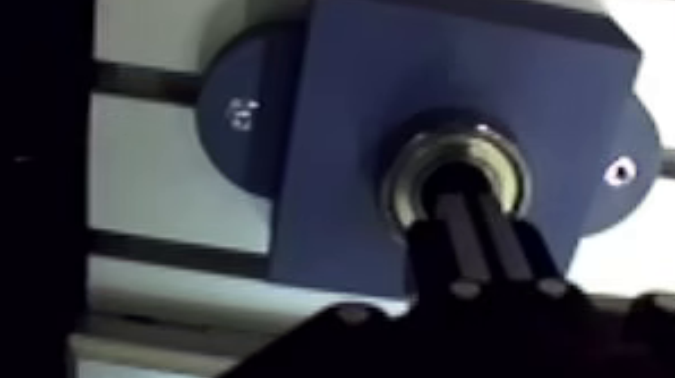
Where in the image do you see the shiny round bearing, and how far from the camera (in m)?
(458,148), 0.188 m

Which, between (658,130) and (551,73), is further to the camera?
(658,130)

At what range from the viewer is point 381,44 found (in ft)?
0.600

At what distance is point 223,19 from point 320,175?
4.5 centimetres

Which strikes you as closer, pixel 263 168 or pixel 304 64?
pixel 304 64

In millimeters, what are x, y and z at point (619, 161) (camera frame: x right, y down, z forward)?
(73, -7, 218)

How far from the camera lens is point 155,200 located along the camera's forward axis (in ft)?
0.750

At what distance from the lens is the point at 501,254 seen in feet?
0.496

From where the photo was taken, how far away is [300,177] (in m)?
0.198

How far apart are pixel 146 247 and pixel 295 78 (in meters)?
0.079

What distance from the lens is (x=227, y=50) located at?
0.657ft

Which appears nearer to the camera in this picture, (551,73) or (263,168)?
(551,73)

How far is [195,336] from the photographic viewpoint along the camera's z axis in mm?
249

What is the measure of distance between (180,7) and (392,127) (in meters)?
0.059

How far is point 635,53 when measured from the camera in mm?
185

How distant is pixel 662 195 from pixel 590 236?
2.8cm

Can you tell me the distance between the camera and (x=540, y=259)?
157 mm

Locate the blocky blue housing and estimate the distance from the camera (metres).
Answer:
[368, 78], 0.186 metres

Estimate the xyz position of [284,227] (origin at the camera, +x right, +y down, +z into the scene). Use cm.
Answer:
(-1.2, 0.9, 20.4)
